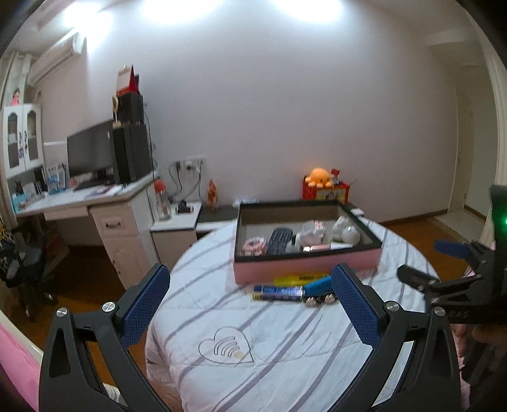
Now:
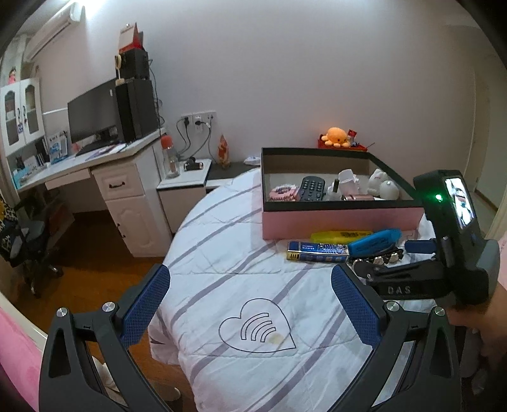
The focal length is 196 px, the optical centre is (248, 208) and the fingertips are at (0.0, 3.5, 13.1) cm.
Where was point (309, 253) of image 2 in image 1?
[270, 294]
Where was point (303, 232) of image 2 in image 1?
[267, 277]
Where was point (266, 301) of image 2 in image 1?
[233, 329]
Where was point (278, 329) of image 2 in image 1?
[241, 348]
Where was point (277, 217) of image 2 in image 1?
[246, 266]
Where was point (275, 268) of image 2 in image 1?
[242, 305]
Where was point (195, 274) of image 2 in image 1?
[183, 308]
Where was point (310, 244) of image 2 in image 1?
[270, 287]
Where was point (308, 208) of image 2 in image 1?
[271, 259]
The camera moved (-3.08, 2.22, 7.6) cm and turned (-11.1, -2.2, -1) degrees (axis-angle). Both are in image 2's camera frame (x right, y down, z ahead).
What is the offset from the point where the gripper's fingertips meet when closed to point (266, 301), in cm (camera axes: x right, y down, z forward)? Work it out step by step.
In image 1: (233, 329)
Lens distortion: too large to triangulate
Estimated depth ≈ 18.0 cm
Right of the camera ≈ 1.8 cm
Down from the camera ≈ 9.4 cm
Offset = (right, down, depth) − fingertips = (1.8, 9.4, 18.0) − (0.0, 3.5, 13.1) = (1.8, 5.9, 4.9) cm
Between the fingers? no
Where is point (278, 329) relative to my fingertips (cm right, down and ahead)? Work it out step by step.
In image 1: (241, 348)
Lens distortion: too large to triangulate
Estimated depth ≈ 15.4 cm
Right of the camera ≈ 2.8 cm
Down from the camera ≈ 11.1 cm
Offset = (right, down, depth) − fingertips = (2.8, 11.1, 15.4) − (0.0, 3.5, 13.1) = (2.8, 7.6, 2.3) cm
Between the fingers? no
